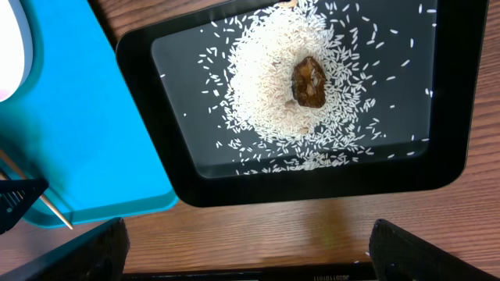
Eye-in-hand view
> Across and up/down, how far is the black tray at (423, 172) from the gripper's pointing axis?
Right 0.168 meters, down 0.058 meters.
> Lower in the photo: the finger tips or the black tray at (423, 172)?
The finger tips.
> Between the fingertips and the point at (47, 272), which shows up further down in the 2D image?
The point at (47, 272).
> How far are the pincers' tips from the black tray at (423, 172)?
Approximately 0.224 meters.
